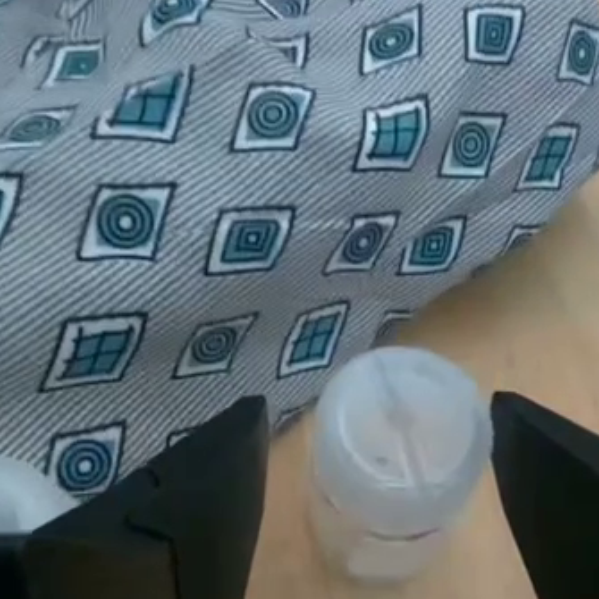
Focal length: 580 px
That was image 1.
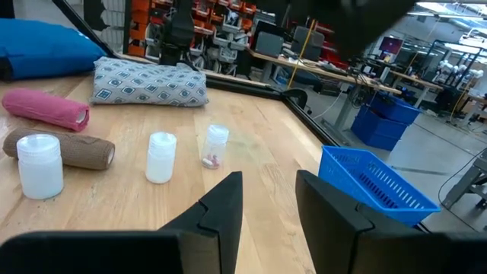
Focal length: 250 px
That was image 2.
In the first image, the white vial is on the right.
